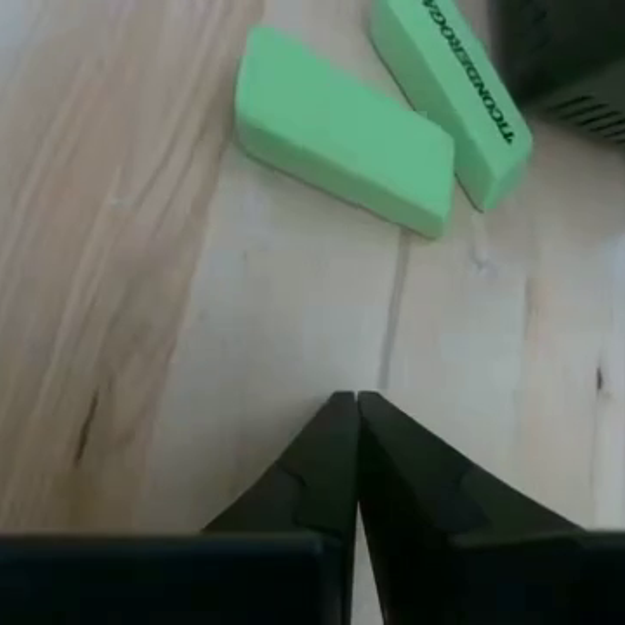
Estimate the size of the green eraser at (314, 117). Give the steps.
Actual size ≈ 5.4 cm
Edge pixels: (239, 80), (452, 186)
Size in pixels = √((452 - 239)² + (186 - 80)²) = 238 px
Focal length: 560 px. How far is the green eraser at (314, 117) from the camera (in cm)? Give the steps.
Depth = focal length · actual size / size in pixels = 560 · 5.4 / 238 = 12.7 cm
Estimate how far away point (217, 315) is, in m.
0.115
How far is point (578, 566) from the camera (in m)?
0.035
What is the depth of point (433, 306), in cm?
14.0
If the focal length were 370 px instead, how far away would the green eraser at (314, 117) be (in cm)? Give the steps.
Depth = focal length · actual size / size in pixels = 370 · 5.4 / 238 = 8.4 cm
